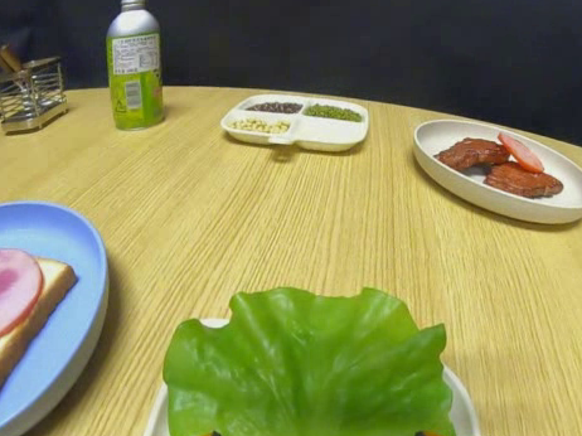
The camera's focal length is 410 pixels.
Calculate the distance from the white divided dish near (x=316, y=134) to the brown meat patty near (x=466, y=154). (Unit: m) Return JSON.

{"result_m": 0.155}

